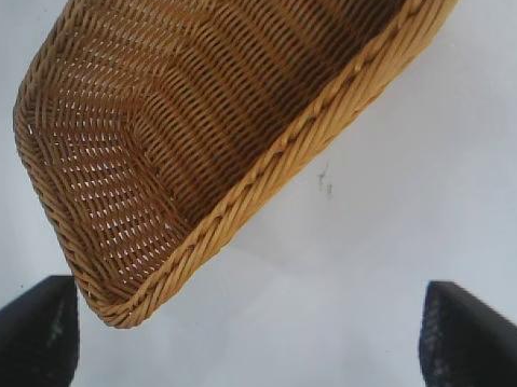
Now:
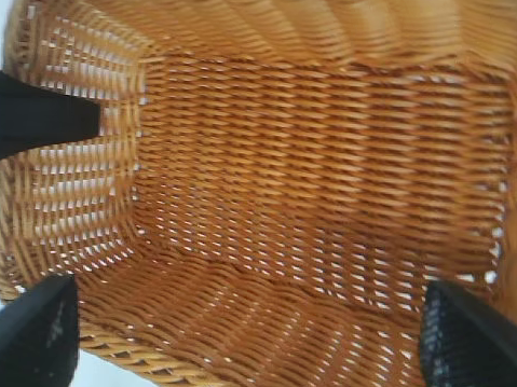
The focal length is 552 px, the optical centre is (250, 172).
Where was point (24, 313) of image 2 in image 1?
on the gripper
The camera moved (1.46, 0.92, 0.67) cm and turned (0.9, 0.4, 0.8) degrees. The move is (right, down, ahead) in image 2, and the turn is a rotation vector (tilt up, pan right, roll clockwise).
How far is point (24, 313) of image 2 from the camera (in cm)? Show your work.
In image 1: it moves with the camera, so can't triangulate
Depth by eye ~ 9.8 cm
